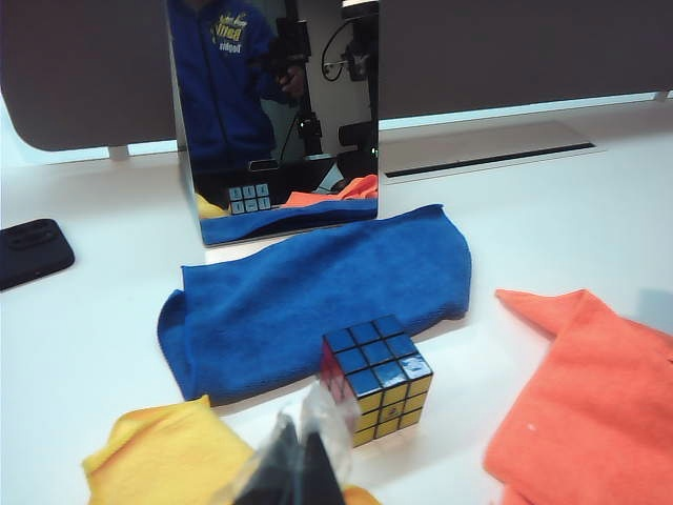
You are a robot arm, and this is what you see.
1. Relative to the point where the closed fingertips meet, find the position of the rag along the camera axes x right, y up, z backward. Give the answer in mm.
(-17, -1, -338)
